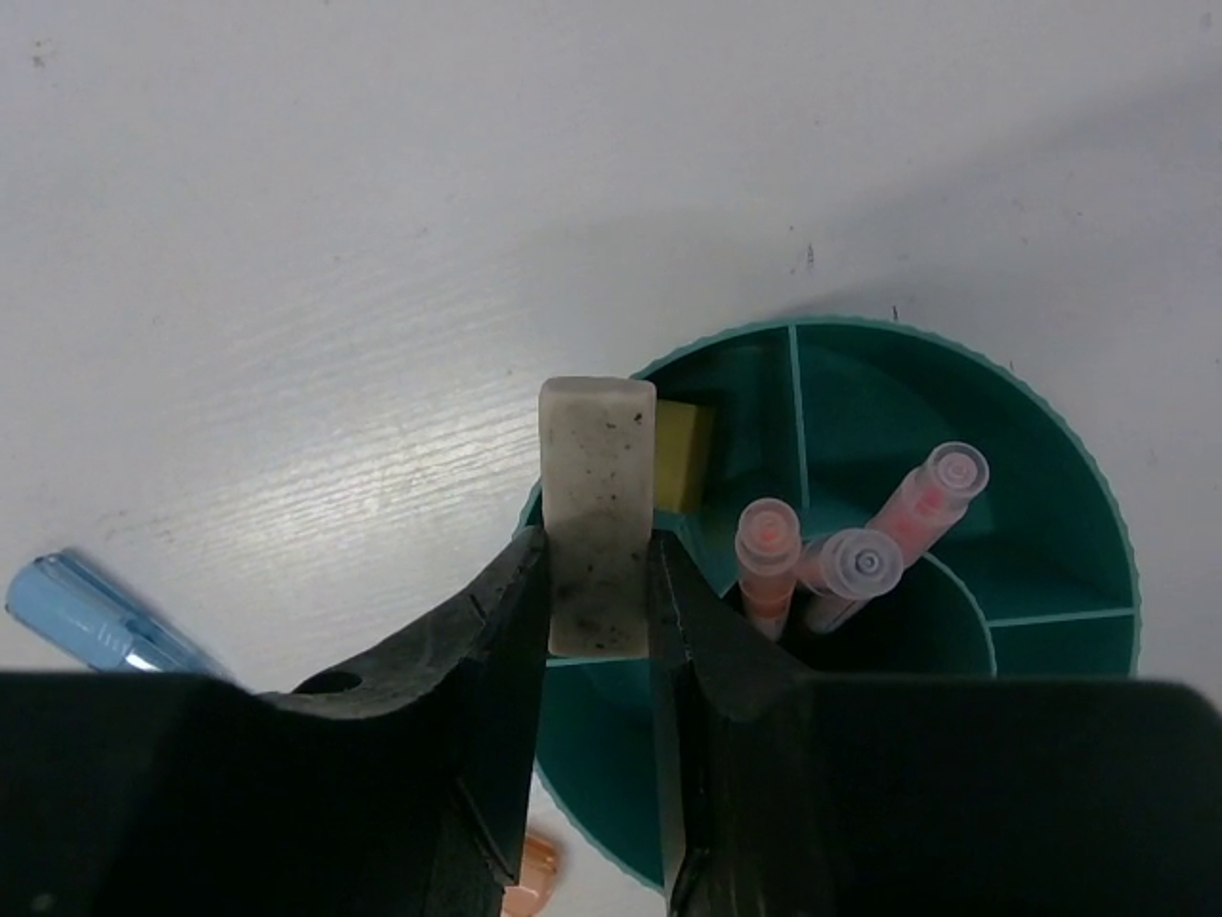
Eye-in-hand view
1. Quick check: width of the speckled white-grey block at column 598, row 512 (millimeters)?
I'd say 20 mm.
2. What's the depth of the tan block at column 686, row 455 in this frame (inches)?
It's 8.4 in away.
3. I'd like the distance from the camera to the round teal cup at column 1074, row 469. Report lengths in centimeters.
17.2 cm or so.
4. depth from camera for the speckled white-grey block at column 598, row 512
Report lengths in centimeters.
Estimated at 13.9 cm.
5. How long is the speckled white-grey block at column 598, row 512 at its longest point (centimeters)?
Estimated 5.5 cm.
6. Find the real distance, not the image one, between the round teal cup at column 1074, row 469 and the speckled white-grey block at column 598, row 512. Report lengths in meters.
About 0.114 m, straight-line.
